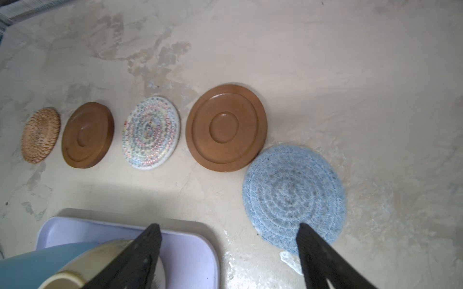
So is the blue-grey woolly coaster @ (293, 190) left of the fingers, or right of them? Right!
Sideways and up-down adjustment to point the claw at the brown wooden coaster @ (227, 117)? 0.3 centimeters to the left and 1.9 centimeters up in the tool frame.
Along the viewing direction, how far away is the brown wooden coaster @ (227, 117)? 21.7 centimeters from the camera.
What distance along the pointing axis separates the jaws from the blue-grey woolly coaster @ (293, 190)? I'd say 8.2 centimeters.
